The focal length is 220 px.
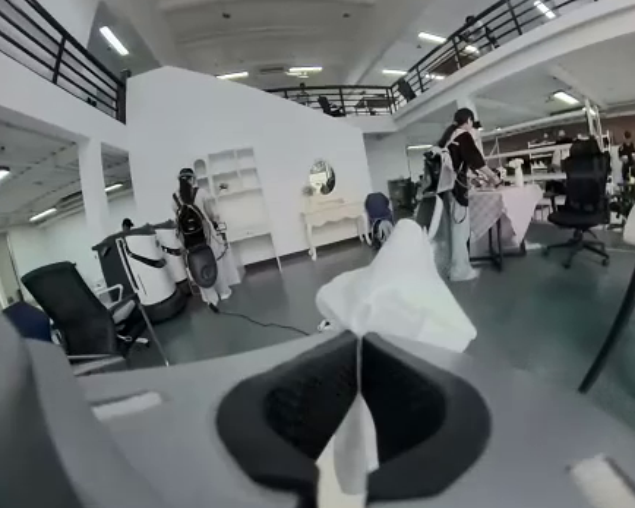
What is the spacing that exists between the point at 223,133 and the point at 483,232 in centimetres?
374.2

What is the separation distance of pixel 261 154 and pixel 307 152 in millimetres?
768

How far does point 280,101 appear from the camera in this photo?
325.4cm

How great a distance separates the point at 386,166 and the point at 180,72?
238.09 inches

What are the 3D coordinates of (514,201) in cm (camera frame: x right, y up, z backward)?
(157.9, 39.4, -132.1)

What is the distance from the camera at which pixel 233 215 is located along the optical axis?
3464 millimetres

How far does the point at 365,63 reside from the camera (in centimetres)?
570.9

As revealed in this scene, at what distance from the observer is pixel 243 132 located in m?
3.21

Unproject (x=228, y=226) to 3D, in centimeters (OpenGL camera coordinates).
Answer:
(-141.3, 41.5, -349.3)

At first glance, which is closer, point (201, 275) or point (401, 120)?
point (201, 275)

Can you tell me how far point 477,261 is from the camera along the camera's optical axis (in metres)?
1.95

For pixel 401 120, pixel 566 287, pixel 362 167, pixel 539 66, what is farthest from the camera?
pixel 401 120

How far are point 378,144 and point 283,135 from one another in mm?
4225

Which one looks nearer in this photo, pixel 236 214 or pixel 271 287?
pixel 271 287

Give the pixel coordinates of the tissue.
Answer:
(395, 281)

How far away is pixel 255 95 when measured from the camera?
3.15 metres

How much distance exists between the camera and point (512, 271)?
1542 millimetres

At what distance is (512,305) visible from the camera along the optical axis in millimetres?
1184
